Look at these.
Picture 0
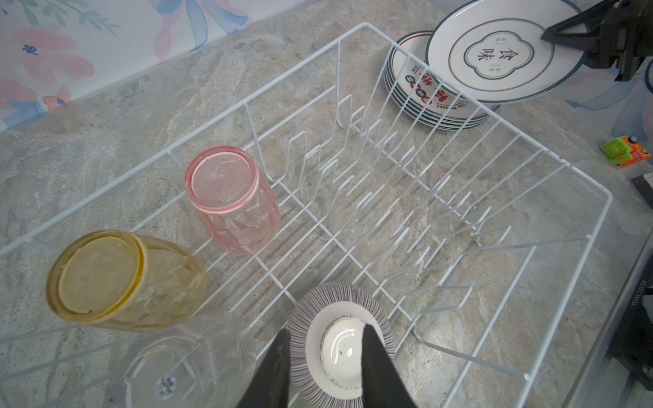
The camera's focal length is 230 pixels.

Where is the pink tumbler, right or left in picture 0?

Left.

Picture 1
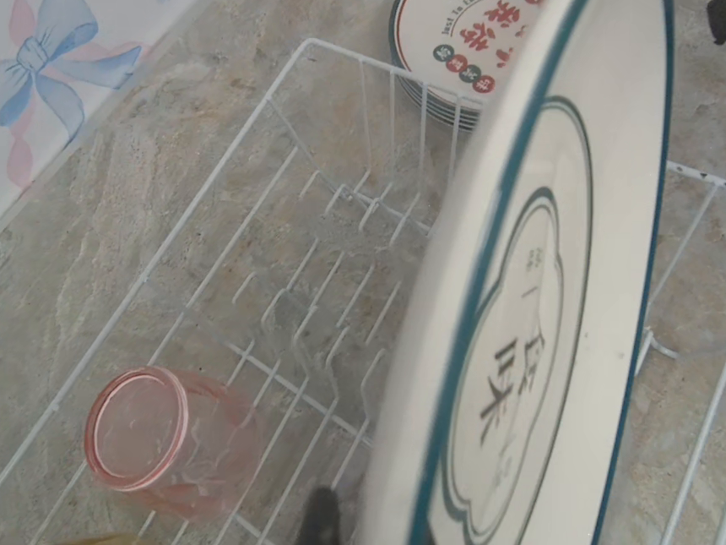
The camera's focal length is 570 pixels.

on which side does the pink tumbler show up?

Left.

